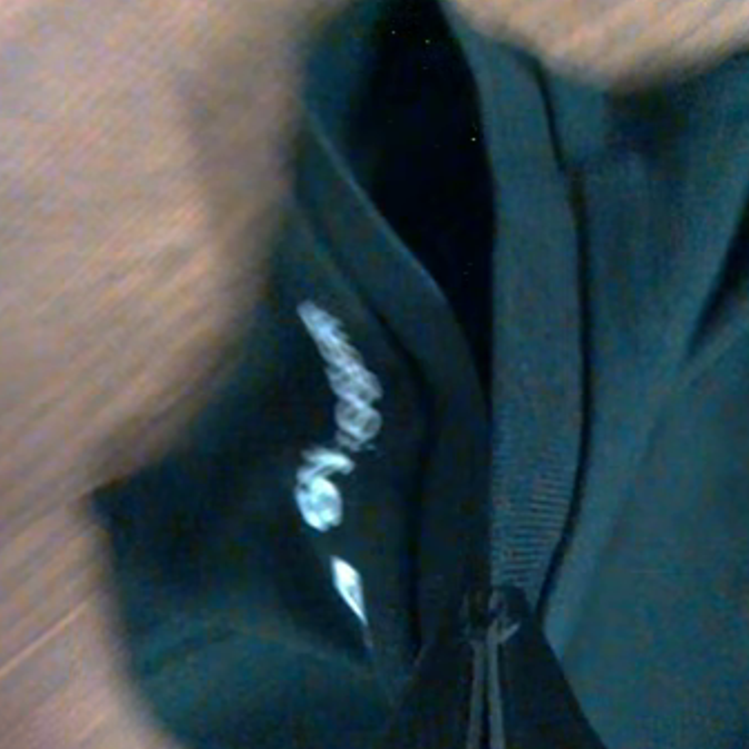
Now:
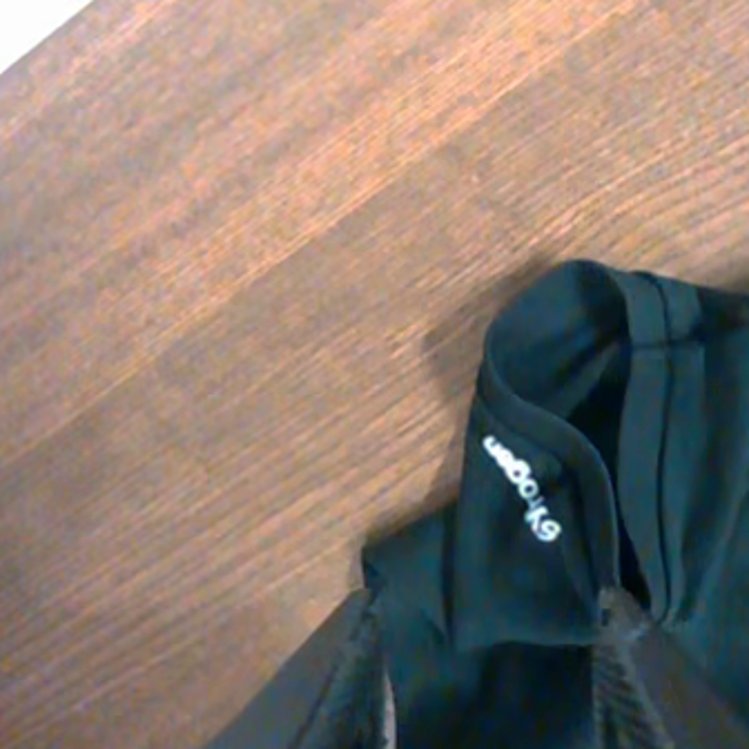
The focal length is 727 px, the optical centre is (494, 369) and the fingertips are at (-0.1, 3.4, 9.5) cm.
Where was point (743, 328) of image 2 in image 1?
[702, 124]
